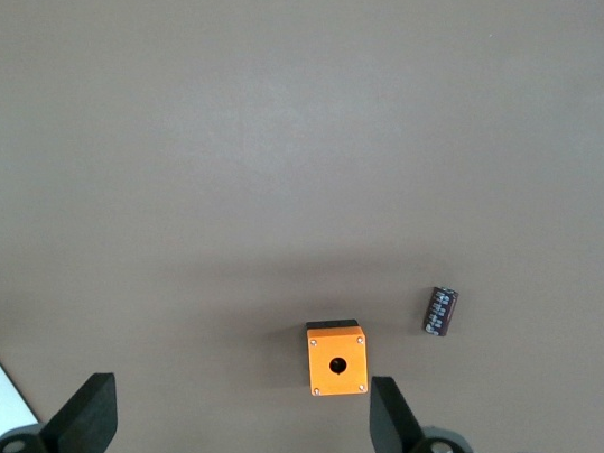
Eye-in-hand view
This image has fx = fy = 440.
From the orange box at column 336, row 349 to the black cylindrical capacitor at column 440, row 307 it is 15.3 cm.
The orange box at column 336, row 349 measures 7.2 cm across.
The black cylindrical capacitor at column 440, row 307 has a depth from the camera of 57.7 cm.
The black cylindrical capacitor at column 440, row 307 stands 2.9 cm high.
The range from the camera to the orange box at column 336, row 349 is 54.8 cm.
